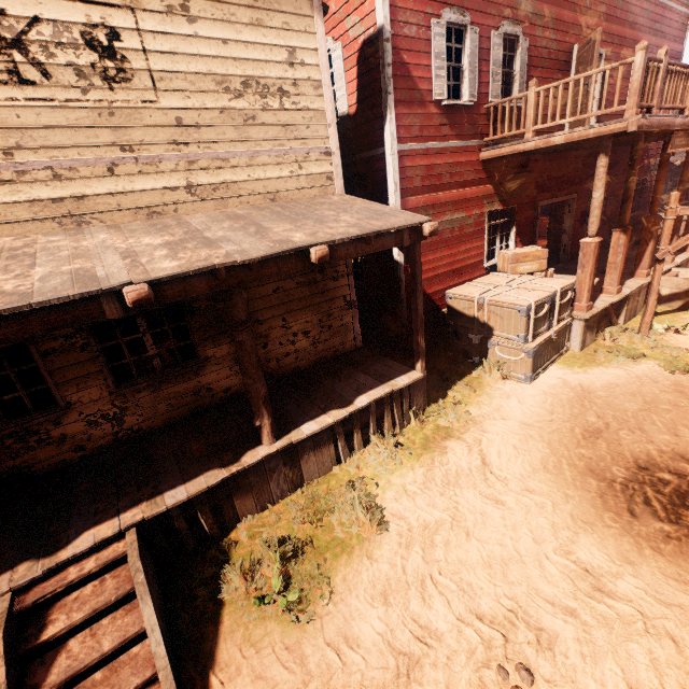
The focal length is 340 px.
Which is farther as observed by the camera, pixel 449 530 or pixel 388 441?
pixel 388 441

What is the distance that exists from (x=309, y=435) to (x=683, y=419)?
20.9 ft

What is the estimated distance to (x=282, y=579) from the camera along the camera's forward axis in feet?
13.5

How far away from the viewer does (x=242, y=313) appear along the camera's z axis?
427 cm

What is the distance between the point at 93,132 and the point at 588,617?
8.01 m

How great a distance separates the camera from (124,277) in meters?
3.24

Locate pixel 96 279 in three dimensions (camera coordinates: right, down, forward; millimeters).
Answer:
(-2299, -603, 3191)

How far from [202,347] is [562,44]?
12.4 m

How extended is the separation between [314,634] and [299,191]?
6.41 metres

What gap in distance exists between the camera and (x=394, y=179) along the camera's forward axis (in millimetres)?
7434

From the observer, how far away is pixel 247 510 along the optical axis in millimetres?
5047

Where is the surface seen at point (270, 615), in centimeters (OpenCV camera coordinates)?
(-83, 305, 389)

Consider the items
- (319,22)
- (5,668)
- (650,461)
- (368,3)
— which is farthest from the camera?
(368,3)

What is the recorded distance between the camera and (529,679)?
3.08 m

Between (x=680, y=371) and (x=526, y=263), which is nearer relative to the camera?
(x=680, y=371)

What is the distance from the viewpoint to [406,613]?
3.73 metres

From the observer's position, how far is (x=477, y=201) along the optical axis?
9.16 metres

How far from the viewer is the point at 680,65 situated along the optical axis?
22.7 feet

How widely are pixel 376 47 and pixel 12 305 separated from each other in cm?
749

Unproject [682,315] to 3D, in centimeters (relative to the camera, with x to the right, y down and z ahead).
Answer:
(939, -79, 959)

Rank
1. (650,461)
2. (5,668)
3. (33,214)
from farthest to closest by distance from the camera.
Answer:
1. (650,461)
2. (33,214)
3. (5,668)

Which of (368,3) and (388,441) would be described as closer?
(388,441)

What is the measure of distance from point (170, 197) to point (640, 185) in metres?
18.8
